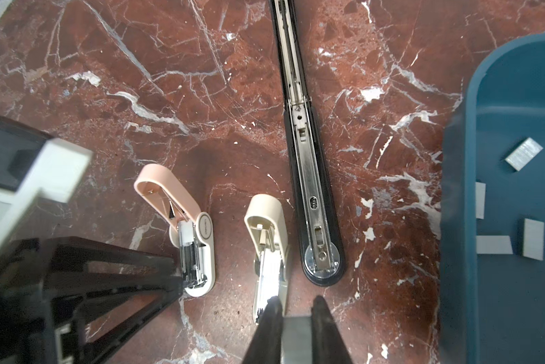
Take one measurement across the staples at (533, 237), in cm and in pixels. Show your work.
Physical size ≈ 2.6 cm
Opposite edges: (532, 258), (534, 220)
Size in the image = √((534 − 532)² + (258 − 220)²) = 38 px
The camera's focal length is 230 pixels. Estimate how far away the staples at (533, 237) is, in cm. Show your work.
Depth = focal length × physical size ÷ size in the image = 230 × 2.6 ÷ 38 = 15.7 cm
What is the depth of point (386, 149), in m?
0.210
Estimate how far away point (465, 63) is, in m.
0.216
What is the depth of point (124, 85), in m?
0.276
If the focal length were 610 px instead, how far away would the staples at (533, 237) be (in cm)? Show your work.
Depth = focal length × physical size ÷ size in the image = 610 × 2.6 ÷ 38 = 41.7 cm
